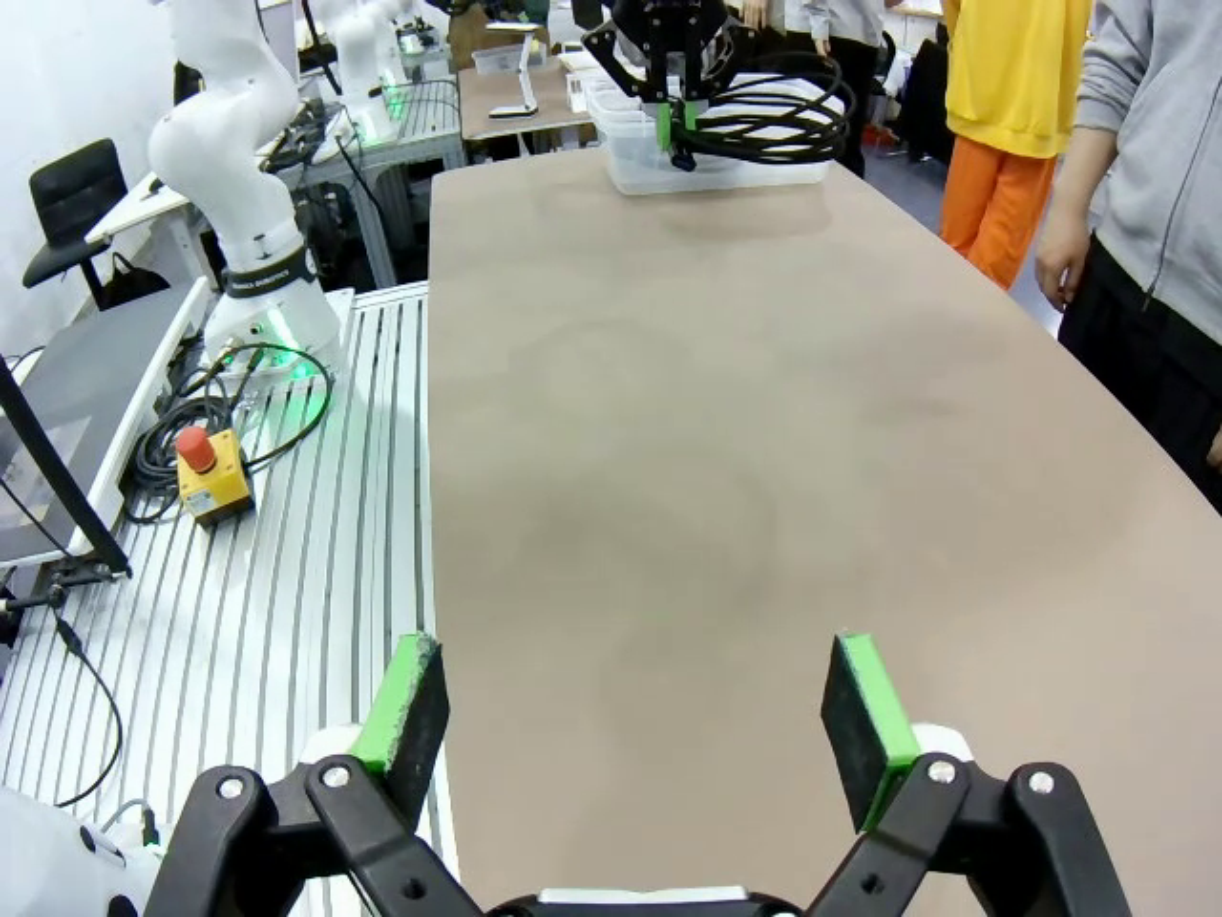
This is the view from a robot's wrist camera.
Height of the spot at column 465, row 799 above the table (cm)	0.0
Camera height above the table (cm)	33.9
